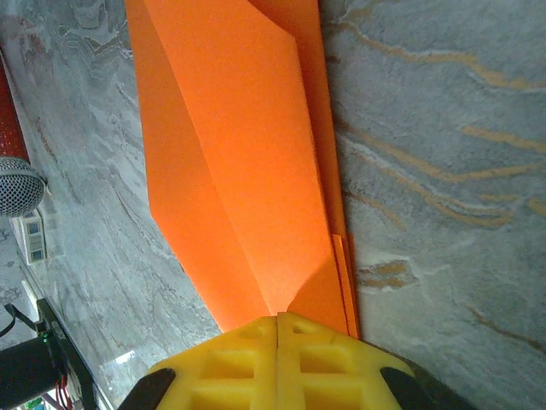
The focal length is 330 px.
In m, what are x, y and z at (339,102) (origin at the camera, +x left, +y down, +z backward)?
(-0.014, -0.022, -0.071)

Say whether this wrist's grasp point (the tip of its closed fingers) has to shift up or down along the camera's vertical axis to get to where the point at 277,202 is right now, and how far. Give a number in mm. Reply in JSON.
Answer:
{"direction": "up", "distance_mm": 36}

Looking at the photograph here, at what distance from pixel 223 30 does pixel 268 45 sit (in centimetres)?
2.0

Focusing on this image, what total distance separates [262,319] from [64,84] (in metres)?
0.209

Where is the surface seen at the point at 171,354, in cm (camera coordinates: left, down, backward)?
(5.0, 7.3, -16.2)

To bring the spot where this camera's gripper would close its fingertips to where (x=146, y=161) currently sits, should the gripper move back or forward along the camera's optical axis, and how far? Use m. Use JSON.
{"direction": "forward", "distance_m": 0.047}

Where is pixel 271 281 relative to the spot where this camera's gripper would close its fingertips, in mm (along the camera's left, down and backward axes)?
(2, -14, -2)

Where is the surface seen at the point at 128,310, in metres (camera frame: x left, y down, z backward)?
(0.087, 0.063, -0.198)

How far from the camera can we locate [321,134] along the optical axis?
2.95 inches

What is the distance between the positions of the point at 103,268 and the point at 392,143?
0.700 ft

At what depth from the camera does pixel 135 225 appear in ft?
0.545

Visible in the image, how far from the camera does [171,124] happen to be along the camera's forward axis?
0.123m

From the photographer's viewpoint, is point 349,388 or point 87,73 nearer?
point 349,388

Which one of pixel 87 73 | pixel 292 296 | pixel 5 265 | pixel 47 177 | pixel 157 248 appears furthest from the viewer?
pixel 5 265

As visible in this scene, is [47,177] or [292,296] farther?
[47,177]

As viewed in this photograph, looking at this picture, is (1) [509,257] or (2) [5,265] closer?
(1) [509,257]

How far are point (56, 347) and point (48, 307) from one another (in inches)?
3.38

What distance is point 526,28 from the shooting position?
1.84 inches

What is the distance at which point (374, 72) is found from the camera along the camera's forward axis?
64 mm

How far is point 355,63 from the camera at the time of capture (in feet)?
0.217

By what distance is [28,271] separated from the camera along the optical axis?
0.539 m

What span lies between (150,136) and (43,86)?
0.596 ft

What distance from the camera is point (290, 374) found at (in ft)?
0.202

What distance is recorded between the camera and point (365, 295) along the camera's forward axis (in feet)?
0.244

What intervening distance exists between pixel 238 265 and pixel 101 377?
10.28 inches

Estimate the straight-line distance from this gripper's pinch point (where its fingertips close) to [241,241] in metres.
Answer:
0.028

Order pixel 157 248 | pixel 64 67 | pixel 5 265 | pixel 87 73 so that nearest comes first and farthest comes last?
1. pixel 157 248
2. pixel 87 73
3. pixel 64 67
4. pixel 5 265
